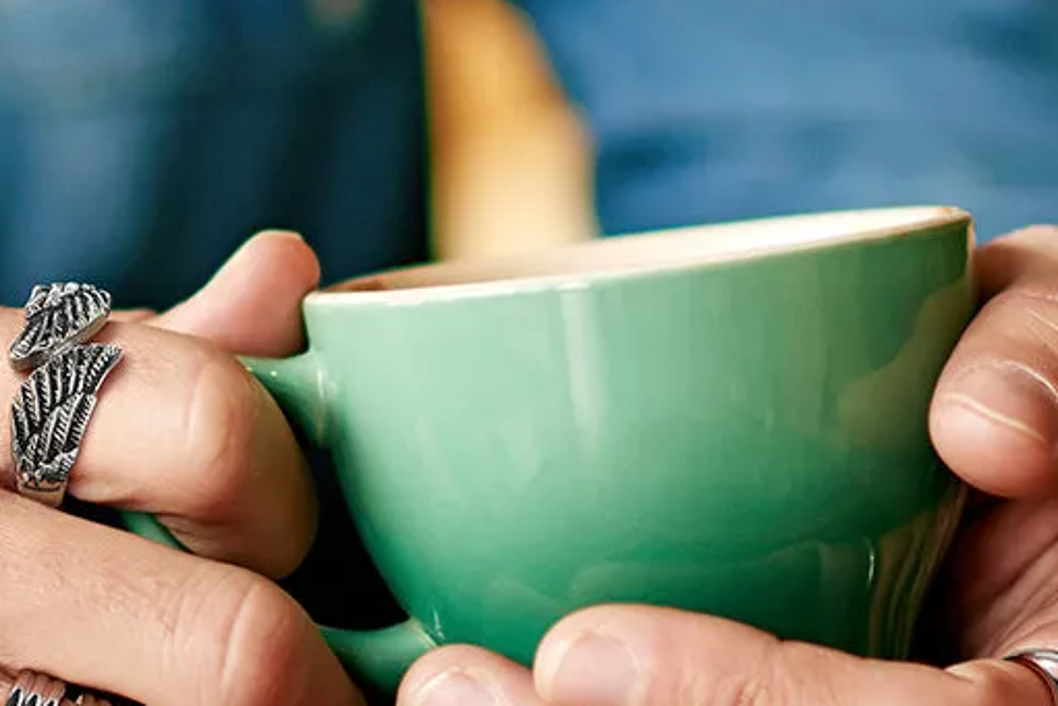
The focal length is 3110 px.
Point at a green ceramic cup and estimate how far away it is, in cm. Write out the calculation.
Position in the image: (644, 428)
Edge pixels: (332, 462), (926, 401)
Size in the image = √((926 − 332)² + (462 − 401)²) = 597 px
Real size ≈ 8.2 cm
Depth = focal length × real size ÷ size in the image = 3110 × 8.2 ÷ 597 = 42.7 cm
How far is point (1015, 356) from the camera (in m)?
0.449
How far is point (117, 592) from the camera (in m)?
0.438
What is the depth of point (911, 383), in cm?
43.9
